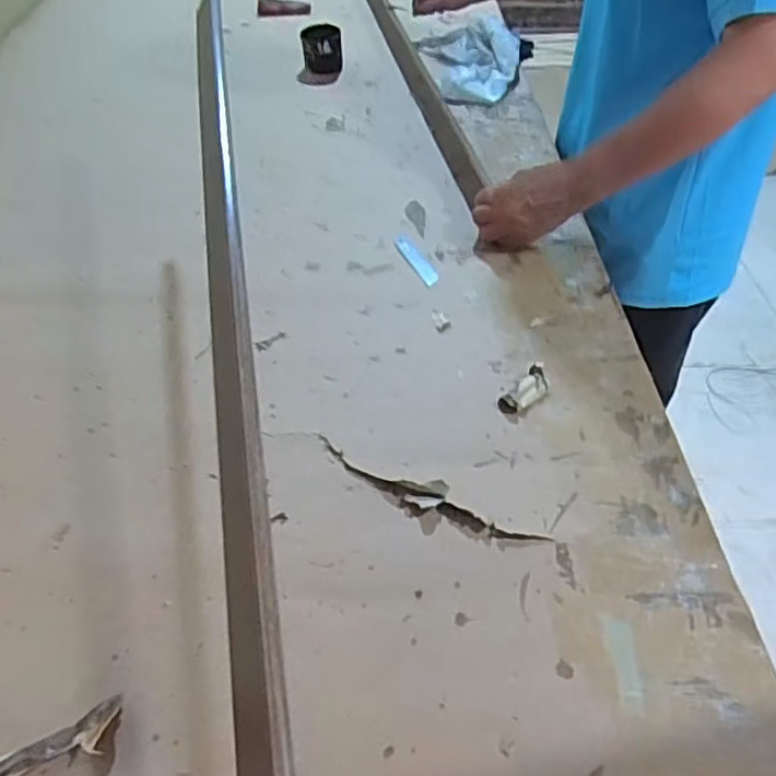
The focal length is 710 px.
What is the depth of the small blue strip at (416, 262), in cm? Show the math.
Opposite edges: (398, 237), (435, 284)
Real size ≈ 6.5 cm
Size in the image = √((435 - 398)² + (284 - 237)²) = 60 px
Distance from the camera = focal length × real size / size in the image = 710 × 6.5 / 60 = 76.9 cm
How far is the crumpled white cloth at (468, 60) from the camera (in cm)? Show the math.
Opposite edges: (415, 44), (521, 44)
Real size ≈ 17.0 cm
Size in the image = 521 - 415 = 106 px
Distance from the camera = focal length × real size / size in the image = 710 × 17.0 / 106 = 113.9 cm
